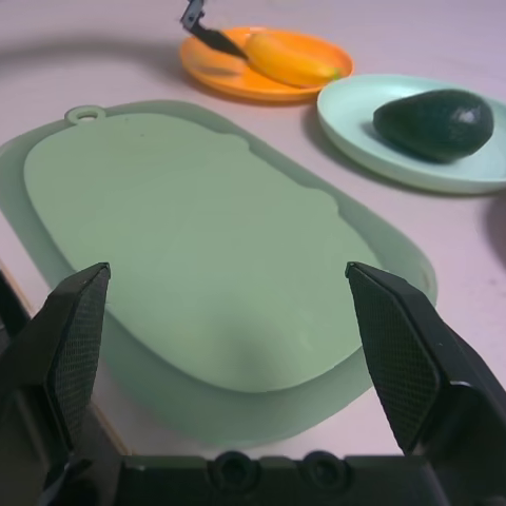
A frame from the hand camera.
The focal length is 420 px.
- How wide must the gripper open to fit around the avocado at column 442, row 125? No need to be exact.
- The width across the avocado at column 442, row 125 works out to 5 centimeters.
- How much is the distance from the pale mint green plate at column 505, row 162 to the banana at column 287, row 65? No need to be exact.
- In the real scene, the pale mint green plate at column 505, row 162 and the banana at column 287, row 65 are separated by 22 centimeters, point to point.
